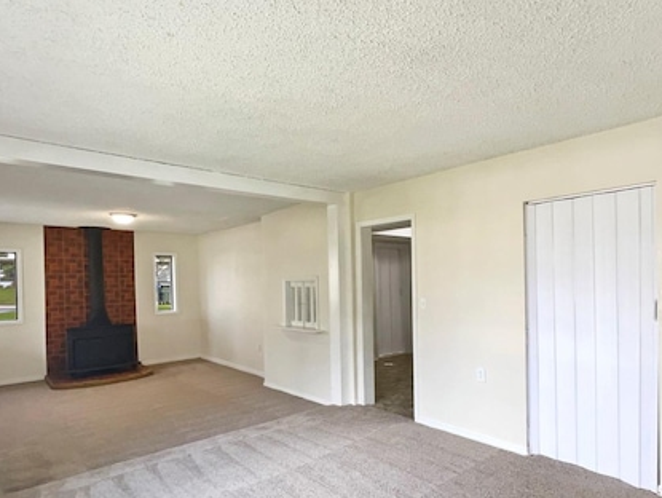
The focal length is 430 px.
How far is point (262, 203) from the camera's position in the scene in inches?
217

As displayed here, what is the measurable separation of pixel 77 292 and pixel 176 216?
244cm

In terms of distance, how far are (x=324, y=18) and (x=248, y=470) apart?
2.99 m

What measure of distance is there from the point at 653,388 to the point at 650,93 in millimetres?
1821

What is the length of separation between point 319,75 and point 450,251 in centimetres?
222

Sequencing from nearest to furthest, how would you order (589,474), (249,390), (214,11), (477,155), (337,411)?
(214,11)
(589,474)
(477,155)
(337,411)
(249,390)

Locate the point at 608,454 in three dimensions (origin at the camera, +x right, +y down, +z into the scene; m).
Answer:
(1.97, 1.45, 2.71)

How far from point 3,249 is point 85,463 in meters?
4.82

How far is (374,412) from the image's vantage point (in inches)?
176

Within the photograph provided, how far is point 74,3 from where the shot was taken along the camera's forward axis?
5.47ft

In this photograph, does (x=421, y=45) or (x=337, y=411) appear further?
(x=337, y=411)

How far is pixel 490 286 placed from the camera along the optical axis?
3482 millimetres

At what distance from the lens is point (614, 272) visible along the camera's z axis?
2.76m

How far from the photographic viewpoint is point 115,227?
25.2ft

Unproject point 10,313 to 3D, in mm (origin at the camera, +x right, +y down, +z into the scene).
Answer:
(-4799, 1028, 7077)

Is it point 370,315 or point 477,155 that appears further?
point 370,315

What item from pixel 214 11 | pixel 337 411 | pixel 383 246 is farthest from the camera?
pixel 383 246

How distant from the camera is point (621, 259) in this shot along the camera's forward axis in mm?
2732

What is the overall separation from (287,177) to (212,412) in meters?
2.71

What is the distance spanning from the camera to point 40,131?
3.04 meters

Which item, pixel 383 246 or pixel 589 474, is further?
pixel 383 246

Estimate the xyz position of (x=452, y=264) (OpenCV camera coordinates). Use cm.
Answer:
(114, 15, 383)

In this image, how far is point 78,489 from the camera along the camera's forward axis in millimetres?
3070
